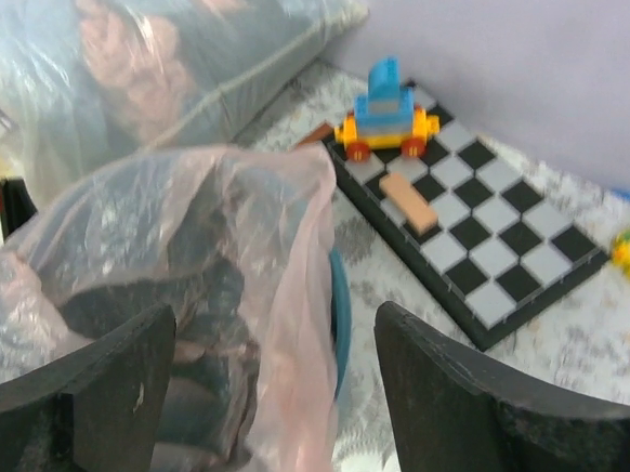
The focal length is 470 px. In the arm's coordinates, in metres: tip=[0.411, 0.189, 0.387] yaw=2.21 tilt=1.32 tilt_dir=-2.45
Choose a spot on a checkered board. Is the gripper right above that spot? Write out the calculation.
Checkered board: at (503, 257)
Spot straight below the gripper: (320, 368)
Error right in the image ≈ 0.162 m
Error up in the image ≈ 0.154 m
Image right, in the arm's axes = (cos(yaw), sin(yaw)) = (cos(2.21), sin(2.21)) = (-0.597, 0.803)
Image up, in the arm's axes = (-sin(yaw), cos(yaw)) = (-0.803, -0.597)
Move = error right · image right + error up · image up = 0.162 · (-0.597, 0.803) + 0.154 · (-0.803, -0.597) = (-0.220, 0.038) m
Target = tip + move = (0.411, 0.189) + (-0.220, 0.038) = (0.191, 0.227) m
Length of the move = √((-0.220)² + 0.038²) = 0.223 m
Lined up (within 0.02 m)? 0.223 ≥ 0.02, so no
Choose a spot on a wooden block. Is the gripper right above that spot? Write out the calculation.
Wooden block: at (395, 186)
Spot straight below the gripper: (320, 368)
Error right in the image ≈ 0.062 m
Error up in the image ≈ 0.246 m
Image right, in the arm's axes = (cos(yaw), sin(yaw)) = (cos(2.21), sin(2.21)) = (-0.597, 0.803)
Image up, in the arm's axes = (-sin(yaw), cos(yaw)) = (-0.803, -0.597)
Move = error right · image right + error up · image up = 0.062 · (-0.597, 0.803) + 0.246 · (-0.803, -0.597) = (-0.235, -0.097) m
Target = tip + move = (0.411, 0.189) + (-0.235, -0.097) = (0.176, 0.092) m
Length of the move = √((-0.235)² + (-0.097)²) = 0.254 m
Lined up (within 0.02 m)? 0.254 ≥ 0.02, so no
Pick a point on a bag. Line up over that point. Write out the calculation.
Bag: at (191, 230)
Spot straight below the gripper: (320, 368)
Error right in the image ≈ -0.101 m
Error up in the image ≈ 0.119 m
Image right, in the arm's axes = (cos(yaw), sin(yaw)) = (cos(2.21), sin(2.21)) = (-0.597, 0.803)
Image up, in the arm's axes = (-sin(yaw), cos(yaw)) = (-0.803, -0.597)
Move = error right · image right + error up · image up = -0.101 · (-0.597, 0.803) + 0.119 · (-0.803, -0.597) = (-0.035, -0.152) m
Target = tip + move = (0.411, 0.189) + (-0.035, -0.152) = (0.376, 0.037) m
Length of the move = √((-0.035)² + (-0.152)²) = 0.156 m
Lined up already (within 0.02 m)? 0.156 ≥ 0.02, so no
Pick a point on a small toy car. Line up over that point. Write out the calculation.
Small toy car: at (385, 122)
Spot straight below the gripper: (320, 368)
Error right in the image ≈ 0.058 m
Error up in the image ≈ 0.307 m
Image right, in the arm's axes = (cos(yaw), sin(yaw)) = (cos(2.21), sin(2.21)) = (-0.597, 0.803)
Image up, in the arm's axes = (-sin(yaw), cos(yaw)) = (-0.803, -0.597)
Move = error right · image right + error up · image up = 0.058 · (-0.597, 0.803) + 0.307 · (-0.803, -0.597) = (-0.281, -0.137) m
Target = tip + move = (0.411, 0.189) + (-0.281, -0.137) = (0.130, 0.052) m
Length of the move = √((-0.281)² + (-0.137)²) = 0.313 m
Lined up already (within 0.02 m)? 0.313 ≥ 0.02, so no
